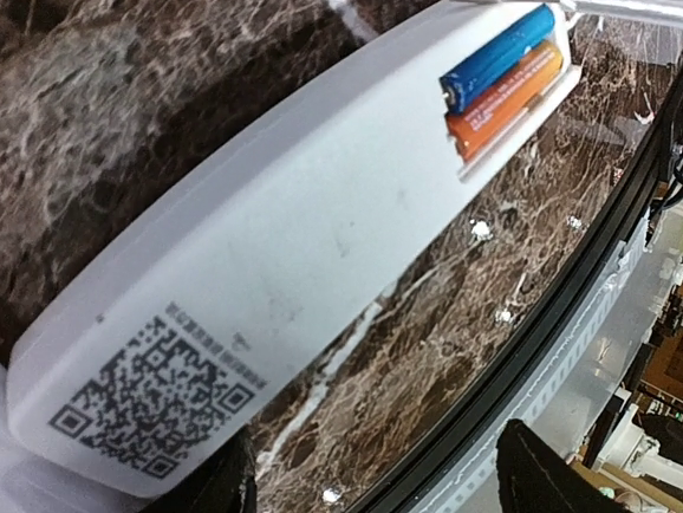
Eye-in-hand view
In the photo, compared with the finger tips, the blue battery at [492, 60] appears higher.
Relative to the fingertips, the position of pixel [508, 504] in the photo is lower.
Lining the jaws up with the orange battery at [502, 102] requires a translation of 1.0 inches right and 3.1 inches up.
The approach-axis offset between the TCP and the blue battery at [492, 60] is 0.6 inches.
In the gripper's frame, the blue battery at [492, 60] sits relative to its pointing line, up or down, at 3.5 inches up.
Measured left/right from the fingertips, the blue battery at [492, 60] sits 0.8 inches right.
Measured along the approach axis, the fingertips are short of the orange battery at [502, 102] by 0.7 inches.
